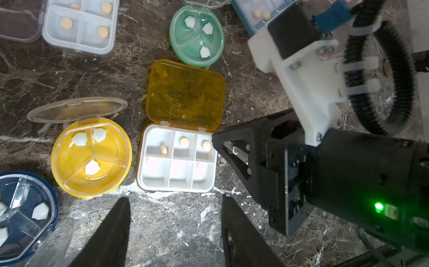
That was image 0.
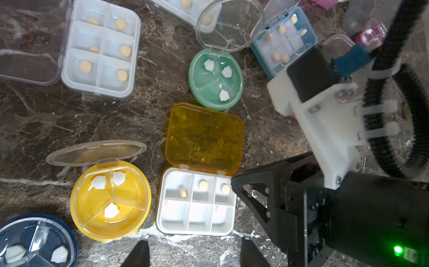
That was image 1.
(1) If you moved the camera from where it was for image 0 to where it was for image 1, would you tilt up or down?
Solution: up
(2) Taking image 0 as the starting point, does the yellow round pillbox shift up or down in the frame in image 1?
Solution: down
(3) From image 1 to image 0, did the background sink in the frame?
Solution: no
